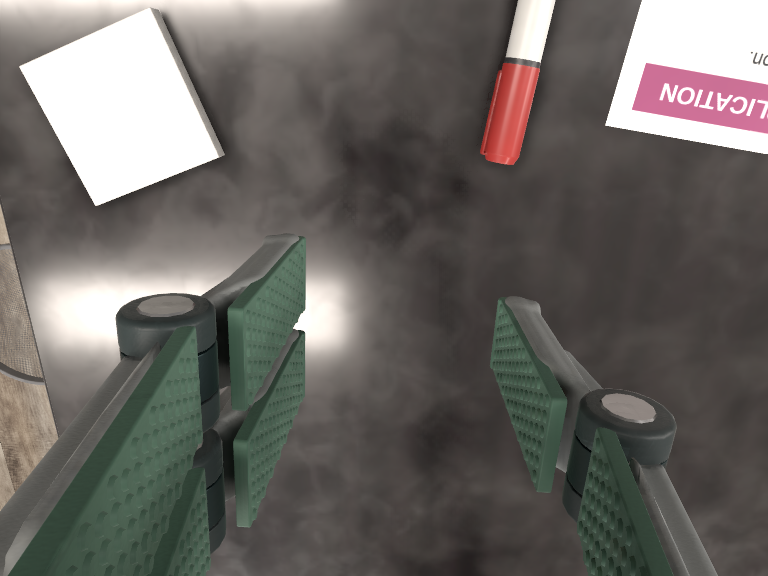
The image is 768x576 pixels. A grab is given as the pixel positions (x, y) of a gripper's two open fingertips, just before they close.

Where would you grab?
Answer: [[56, 142], [204, 79]]

